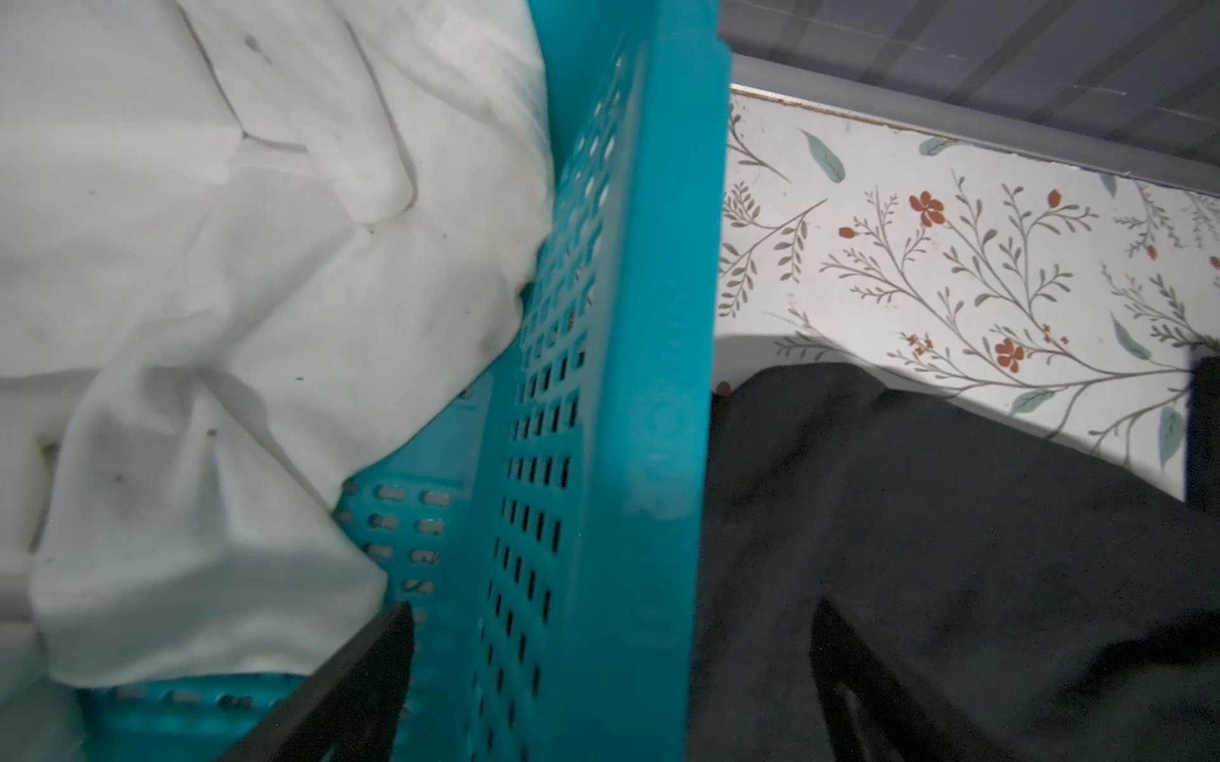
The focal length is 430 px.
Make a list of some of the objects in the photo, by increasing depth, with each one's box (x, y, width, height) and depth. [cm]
white cloth: [0, 0, 552, 686], 14.5 cm
black cloth: [688, 364, 532, 398], 17.8 cm

